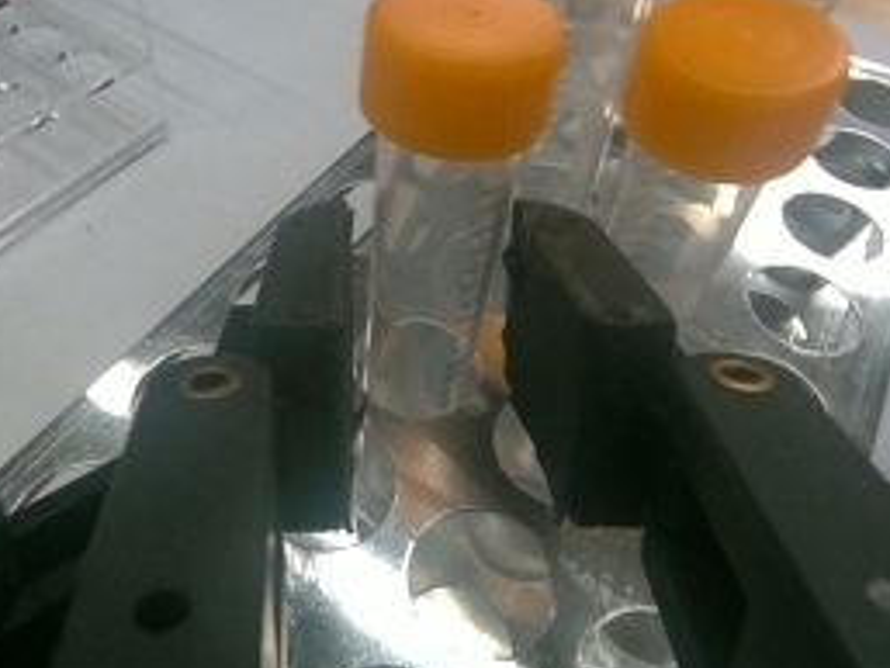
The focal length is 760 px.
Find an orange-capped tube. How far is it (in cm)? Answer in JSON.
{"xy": [735, 88], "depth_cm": 7.2}
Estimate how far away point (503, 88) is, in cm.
6.6
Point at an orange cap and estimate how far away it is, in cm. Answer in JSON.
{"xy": [465, 36], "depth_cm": 6.6}
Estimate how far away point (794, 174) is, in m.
0.15
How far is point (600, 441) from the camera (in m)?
0.08
